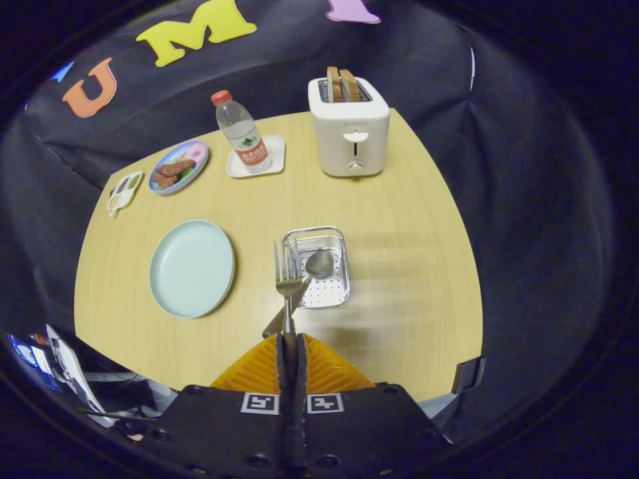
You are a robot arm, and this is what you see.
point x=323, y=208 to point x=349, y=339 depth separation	3.8 inches
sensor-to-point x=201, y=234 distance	15.1 inches
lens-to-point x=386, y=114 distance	10.7 inches
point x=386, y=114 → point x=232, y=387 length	15.5 inches
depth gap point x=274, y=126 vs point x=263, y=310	7.4 inches
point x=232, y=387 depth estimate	2.6 inches
